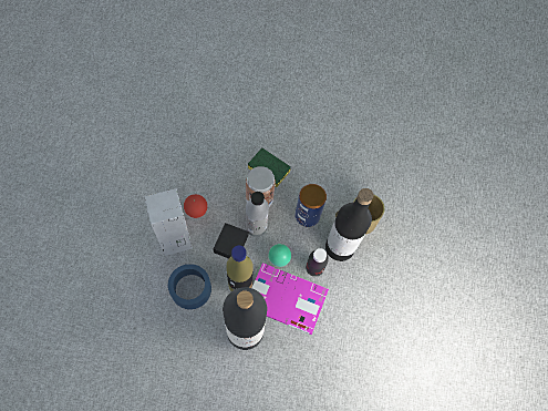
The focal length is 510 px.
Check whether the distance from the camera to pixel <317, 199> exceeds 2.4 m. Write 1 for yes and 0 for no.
0

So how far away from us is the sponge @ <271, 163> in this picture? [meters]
1.37

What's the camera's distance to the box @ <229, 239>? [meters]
1.26

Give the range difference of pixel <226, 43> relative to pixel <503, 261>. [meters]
0.26

